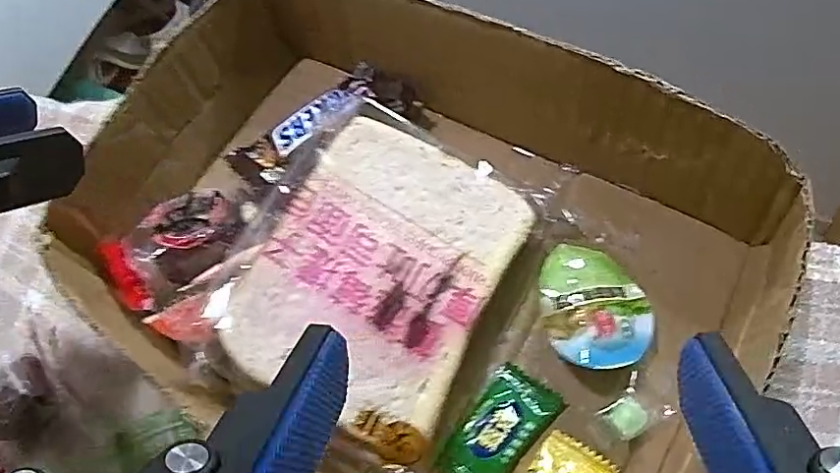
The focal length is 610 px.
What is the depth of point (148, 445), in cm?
20.2
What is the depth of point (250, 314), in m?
0.178
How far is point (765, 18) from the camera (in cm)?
62.8
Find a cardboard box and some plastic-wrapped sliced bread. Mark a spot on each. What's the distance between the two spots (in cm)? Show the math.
Cardboard box: pixel (713, 206), depth: about 23.0 cm
Plastic-wrapped sliced bread: pixel (392, 247), depth: about 19.7 cm
Offset in the image plane: about 12.0 cm
Depth offset = 23.0 - 19.7 = 3.3 cm
Total distance = sqrt(offset in the image plane^2 + depth offset^2) = sqrt(12.0^2 + 3.3^2) = 12.4 cm
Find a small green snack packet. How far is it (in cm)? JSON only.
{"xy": [512, 411], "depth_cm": 20.0}
